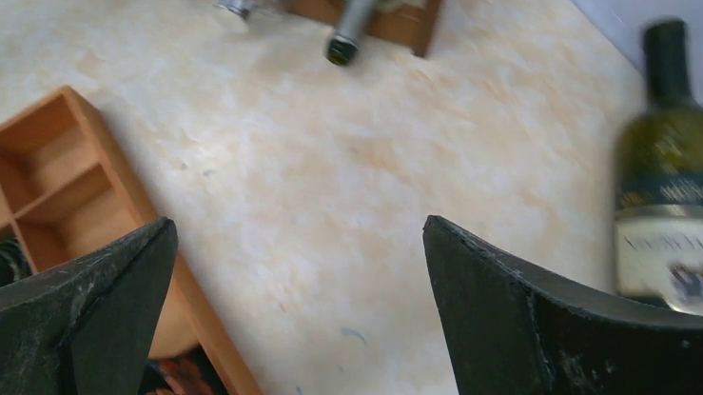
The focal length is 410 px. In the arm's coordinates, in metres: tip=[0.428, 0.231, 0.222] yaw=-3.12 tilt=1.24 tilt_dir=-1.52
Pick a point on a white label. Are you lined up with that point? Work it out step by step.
White label: pixel (665, 245)
Spot straight below the gripper: (319, 284)
Error right in the picture ≈ 0.227 m
Error up in the picture ≈ 0.016 m
Picture right, in the arm's axes = (cos(yaw), sin(yaw)) = (cos(-3.12), sin(-3.12)) = (-1.000, -0.022)
Picture up, in the arm's axes = (-sin(yaw), cos(yaw)) = (0.022, -1.000)
Move = error right × picture right + error up × picture up = 0.227 × (-1.000, -0.022) + 0.016 × (0.022, -1.000) = (-0.227, -0.021) m
New position = tip + move = (0.428, 0.231) + (-0.227, -0.021) = (0.201, 0.210) m
Length of the move = √((-0.227)² + (-0.021)²) = 0.228 m
Lined up (within 0.02 m)? 0.228 ≥ 0.02, so no
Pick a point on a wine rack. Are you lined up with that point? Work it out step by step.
Wine rack: pixel (401, 26)
Spot straight below the gripper: (319, 284)
Error right in the picture ≈ 0.078 m
Error up in the picture ≈ 0.224 m
Picture right, in the arm's axes = (cos(yaw), sin(yaw)) = (cos(-3.12), sin(-3.12)) = (-1.000, -0.022)
Picture up, in the arm's axes = (-sin(yaw), cos(yaw)) = (0.022, -1.000)
Move = error right × picture right + error up × picture up = 0.078 × (-1.000, -0.022) + 0.224 × (0.022, -1.000) = (-0.073, -0.226) m
New position = tip + move = (0.428, 0.231) + (-0.073, -0.226) = (0.355, 0.005) m
Length of the move = √((-0.073)² + (-0.226)²) = 0.237 m
Lined up (within 0.02 m)? 0.237 ≥ 0.02, so no
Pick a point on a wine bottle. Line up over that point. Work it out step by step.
Wine bottle: pixel (665, 143)
Spot straight below the gripper: (319, 284)
Error right in the picture ≈ 0.254 m
Error up in the picture ≈ 0.091 m
Picture right, in the arm's axes = (cos(yaw), sin(yaw)) = (cos(-3.12), sin(-3.12)) = (-1.000, -0.022)
Picture up, in the arm's axes = (-sin(yaw), cos(yaw)) = (0.022, -1.000)
Move = error right × picture right + error up × picture up = 0.254 × (-1.000, -0.022) + 0.091 × (0.022, -1.000) = (-0.252, -0.097) m
New position = tip + move = (0.428, 0.231) + (-0.252, -0.097) = (0.176, 0.134) m
Length of the move = √((-0.252)² + (-0.097)²) = 0.270 m
Lined up before moving (within 0.02 m)? 0.270 ≥ 0.02, so no
